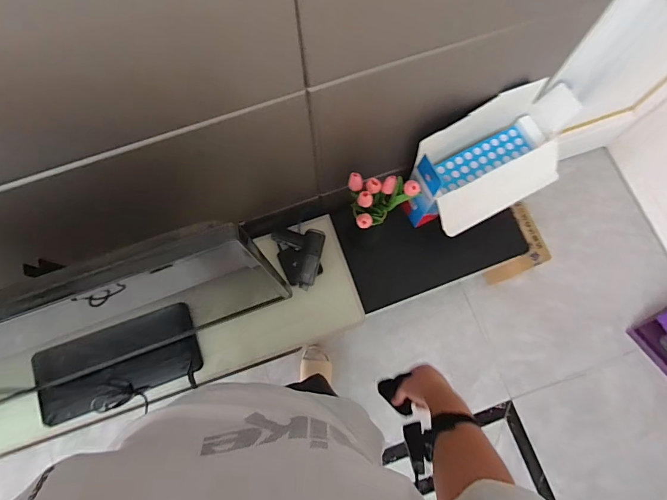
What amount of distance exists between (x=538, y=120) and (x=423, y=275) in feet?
1.676

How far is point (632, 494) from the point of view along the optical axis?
1.364 m

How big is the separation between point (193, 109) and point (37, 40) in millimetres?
246

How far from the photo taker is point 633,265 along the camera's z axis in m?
1.478

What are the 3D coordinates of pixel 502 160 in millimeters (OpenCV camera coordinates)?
(433, -228, 1016)

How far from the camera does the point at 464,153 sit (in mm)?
1050

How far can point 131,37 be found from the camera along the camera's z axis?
618 millimetres

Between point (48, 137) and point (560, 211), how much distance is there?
1.659 meters

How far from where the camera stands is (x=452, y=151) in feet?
3.484

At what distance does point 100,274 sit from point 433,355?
122.0 centimetres

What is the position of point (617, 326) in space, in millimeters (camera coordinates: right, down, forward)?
(1060, 287, 1483)

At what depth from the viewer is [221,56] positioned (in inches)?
28.39

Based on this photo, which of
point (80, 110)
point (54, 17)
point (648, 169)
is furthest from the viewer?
point (648, 169)

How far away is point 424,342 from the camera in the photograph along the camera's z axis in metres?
1.435

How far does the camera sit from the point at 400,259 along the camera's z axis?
1179 millimetres

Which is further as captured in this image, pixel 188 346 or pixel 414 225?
pixel 414 225

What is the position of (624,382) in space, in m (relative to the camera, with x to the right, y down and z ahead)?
(1.052, 0.479, 1.436)

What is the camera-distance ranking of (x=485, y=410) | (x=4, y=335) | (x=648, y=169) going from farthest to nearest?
(x=648, y=169)
(x=485, y=410)
(x=4, y=335)

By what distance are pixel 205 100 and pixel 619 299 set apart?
1.577 m

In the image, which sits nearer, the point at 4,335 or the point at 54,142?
the point at 54,142

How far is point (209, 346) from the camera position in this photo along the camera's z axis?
1033mm

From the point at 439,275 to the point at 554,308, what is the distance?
65.1 cm

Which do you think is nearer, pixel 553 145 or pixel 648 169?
pixel 553 145
